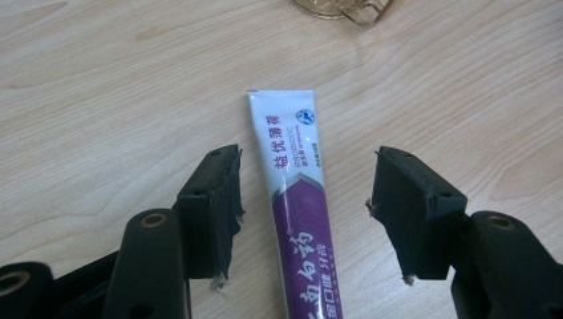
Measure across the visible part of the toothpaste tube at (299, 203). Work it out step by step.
Physical size ≈ 3.1 cm
Edge pixels: (272, 207), (325, 200)
Size in pixels = √((325 − 272)² + (207 − 200)²) = 53 px
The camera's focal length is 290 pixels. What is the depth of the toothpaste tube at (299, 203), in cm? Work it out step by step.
Distance = focal length × physical size / size in pixels = 290 × 3.1 / 53 = 17.0 cm
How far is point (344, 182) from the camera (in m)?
0.191
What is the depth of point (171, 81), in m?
0.205
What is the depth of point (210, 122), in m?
0.198
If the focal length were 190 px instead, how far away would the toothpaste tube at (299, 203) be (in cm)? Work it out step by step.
Distance = focal length × physical size / size in pixels = 190 × 3.1 / 53 = 11.1 cm
